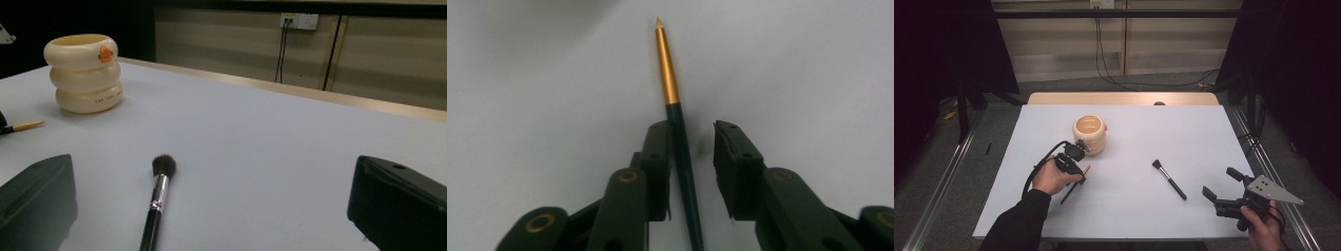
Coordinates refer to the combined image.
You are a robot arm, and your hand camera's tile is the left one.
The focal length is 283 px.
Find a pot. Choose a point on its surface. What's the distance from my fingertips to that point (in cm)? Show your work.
Where the fingertips would meet: at (207, 167), depth ≈ 11.2 cm
Pot: at (83, 72), depth ≈ 38.6 cm
Forward = object depth − fingertip depth = 38.6 − 11.2 = 27.4 cm
Right of the fingertips ≈ -14.8 cm
Down from the fingertips ≈ -11.0 cm
Straight-line distance = √(forward² + right² + down²) = √(27.4² + (-14.8)² + (-11.0)²) = 33.0 cm
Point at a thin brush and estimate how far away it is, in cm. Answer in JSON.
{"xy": [7, 129], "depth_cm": 37.4}
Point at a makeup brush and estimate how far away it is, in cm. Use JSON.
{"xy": [152, 217], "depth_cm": 22.7}
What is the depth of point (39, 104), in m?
0.460
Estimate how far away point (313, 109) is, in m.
0.409
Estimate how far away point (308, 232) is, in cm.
22.3
